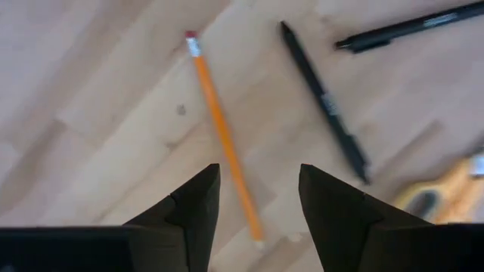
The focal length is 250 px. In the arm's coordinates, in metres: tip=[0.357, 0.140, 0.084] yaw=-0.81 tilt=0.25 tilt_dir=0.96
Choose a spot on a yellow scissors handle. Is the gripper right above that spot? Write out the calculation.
Yellow scissors handle: pixel (446, 190)
Going straight down, the gripper lands at: (259, 143)
Gap right in the picture ~ 0.150 m
Gap up in the picture ~ -0.038 m
Picture right, in the arm's axes = (cos(yaw), sin(yaw)) = (cos(-0.81), sin(-0.81)) = (0.689, -0.724)
Picture up, in the arm's axes = (-sin(yaw), cos(yaw)) = (0.724, 0.689)
Move = gap right * picture right + gap up * picture up = 0.150 * (0.689, -0.724) + (-0.038) * (0.724, 0.689) = (0.076, -0.135) m
Goal = tip + move = (0.357, 0.140) + (0.076, -0.135) = (0.433, 0.005) m
Length of the move = sqrt(0.076**2 + (-0.135)**2) = 0.155 m
Lined up (within 0.02 m)? 0.155 >= 0.02, so no
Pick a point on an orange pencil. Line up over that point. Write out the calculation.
Orange pencil: pixel (224, 137)
Going straight down, the gripper lands at: (259, 143)
Gap right in the picture ~ -0.029 m
Gap up in the picture ~ 0.004 m
Picture right, in the arm's axes = (cos(yaw), sin(yaw)) = (cos(-0.81), sin(-0.81)) = (0.689, -0.724)
Picture up, in the arm's axes = (-sin(yaw), cos(yaw)) = (0.724, 0.689)
Move = gap right * picture right + gap up * picture up = -0.029 * (0.689, -0.724) + 0.004 * (0.724, 0.689) = (-0.017, 0.024) m
Goal = tip + move = (0.357, 0.140) + (-0.017, 0.024) = (0.340, 0.164) m
Length of the move = sqrt((-0.017)**2 + 0.024**2) = 0.029 m
Lined up before the move (within 0.02 m)? 0.029 >= 0.02, so no
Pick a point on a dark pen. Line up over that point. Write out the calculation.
Dark pen: pixel (325, 100)
Going straight down, the gripper lands at: (259, 143)
Gap right in the picture ~ 0.049 m
Gap up in the picture ~ 0.034 m
Picture right, in the arm's axes = (cos(yaw), sin(yaw)) = (cos(-0.81), sin(-0.81)) = (0.689, -0.724)
Picture up, in the arm's axes = (-sin(yaw), cos(yaw)) = (0.724, 0.689)
Move = gap right * picture right + gap up * picture up = 0.049 * (0.689, -0.724) + 0.034 * (0.724, 0.689) = (0.058, -0.012) m
Goal = tip + move = (0.357, 0.140) + (0.058, -0.012) = (0.415, 0.128) m
Length of the move = sqrt(0.058**2 + (-0.012)**2) = 0.059 m
Lined up before the move (within 0.02 m)? 0.059 >= 0.02, so no
